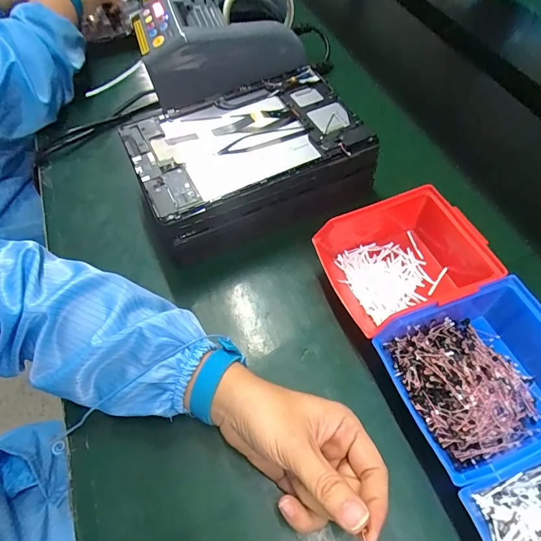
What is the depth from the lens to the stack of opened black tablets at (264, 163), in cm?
44.1
